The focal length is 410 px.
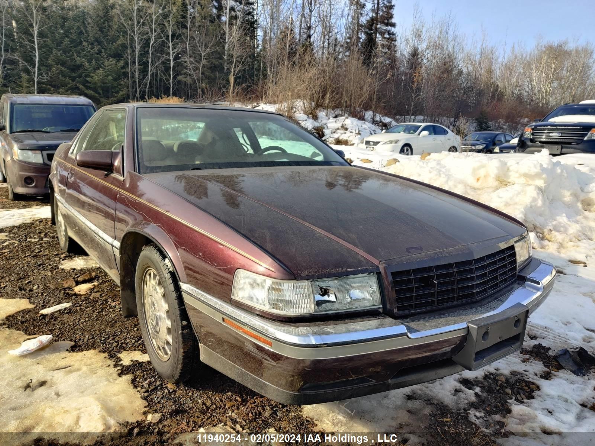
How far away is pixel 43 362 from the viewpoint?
2.37 meters

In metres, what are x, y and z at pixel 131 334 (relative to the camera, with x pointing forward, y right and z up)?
(2.74, -1.10, -0.75)

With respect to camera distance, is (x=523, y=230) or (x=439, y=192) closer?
(x=523, y=230)

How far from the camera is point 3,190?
289 inches

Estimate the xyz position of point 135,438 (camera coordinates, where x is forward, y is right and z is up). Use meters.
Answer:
(1.82, -0.71, -0.95)

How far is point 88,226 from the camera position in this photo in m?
3.05

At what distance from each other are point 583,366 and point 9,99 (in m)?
8.93

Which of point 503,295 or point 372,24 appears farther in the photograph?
point 372,24

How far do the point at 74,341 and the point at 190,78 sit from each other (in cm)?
3250

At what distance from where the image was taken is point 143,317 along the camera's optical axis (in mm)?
2404

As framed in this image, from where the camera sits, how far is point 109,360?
2.42m

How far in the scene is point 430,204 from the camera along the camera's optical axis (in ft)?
8.00

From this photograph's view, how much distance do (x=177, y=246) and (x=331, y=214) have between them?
2.47 ft

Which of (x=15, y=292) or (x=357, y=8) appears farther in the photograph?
(x=357, y=8)

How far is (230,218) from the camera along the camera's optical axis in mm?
1847

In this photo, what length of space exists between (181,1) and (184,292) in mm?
36920

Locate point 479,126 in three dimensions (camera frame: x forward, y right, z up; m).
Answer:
(34.19, 15.11, 8.01)

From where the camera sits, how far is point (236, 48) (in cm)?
3048

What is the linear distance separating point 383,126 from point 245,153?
21.3m

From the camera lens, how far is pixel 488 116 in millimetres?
36031

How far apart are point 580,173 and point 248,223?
6.09 meters

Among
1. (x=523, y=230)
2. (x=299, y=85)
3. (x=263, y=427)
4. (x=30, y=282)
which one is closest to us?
(x=263, y=427)

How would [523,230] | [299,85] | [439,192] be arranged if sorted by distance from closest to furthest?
[523,230], [439,192], [299,85]
